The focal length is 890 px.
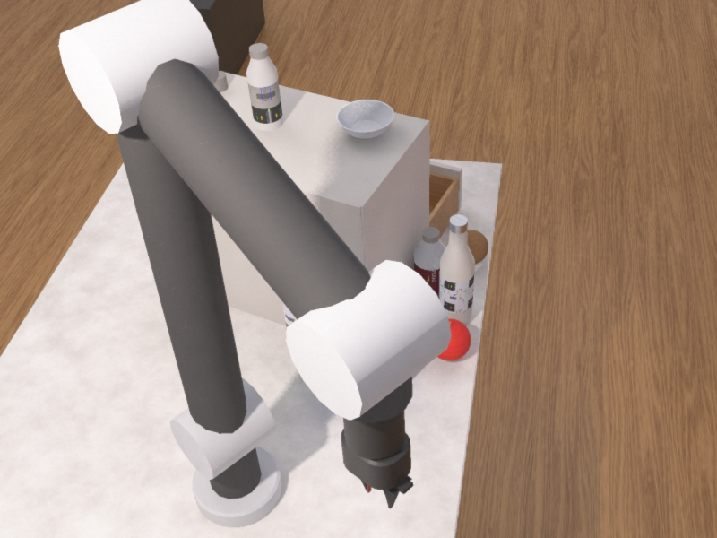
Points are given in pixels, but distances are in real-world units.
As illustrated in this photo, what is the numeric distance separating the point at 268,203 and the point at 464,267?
0.77 meters

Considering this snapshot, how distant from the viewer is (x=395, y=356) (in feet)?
2.54

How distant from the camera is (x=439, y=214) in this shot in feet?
5.73

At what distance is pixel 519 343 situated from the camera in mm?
2461

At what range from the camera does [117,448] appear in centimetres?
146.3

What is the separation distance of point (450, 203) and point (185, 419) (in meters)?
0.77

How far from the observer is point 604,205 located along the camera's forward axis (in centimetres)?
287.2

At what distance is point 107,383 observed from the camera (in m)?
1.57

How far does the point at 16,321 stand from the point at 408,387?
207.6 centimetres

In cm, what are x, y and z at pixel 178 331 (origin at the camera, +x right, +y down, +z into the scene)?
(-21.8, 7.6, 108.7)

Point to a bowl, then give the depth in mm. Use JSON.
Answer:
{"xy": [365, 117], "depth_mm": 1518}

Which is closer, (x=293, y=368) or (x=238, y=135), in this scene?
(x=238, y=135)

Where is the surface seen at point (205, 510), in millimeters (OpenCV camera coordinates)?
(-228, 361, 1336)

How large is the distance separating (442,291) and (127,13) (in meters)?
0.88

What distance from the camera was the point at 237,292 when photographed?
5.414ft

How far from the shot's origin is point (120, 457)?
145.0cm

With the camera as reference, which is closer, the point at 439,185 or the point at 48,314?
the point at 48,314

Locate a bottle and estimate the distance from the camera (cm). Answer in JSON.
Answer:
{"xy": [457, 273], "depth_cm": 152.4}
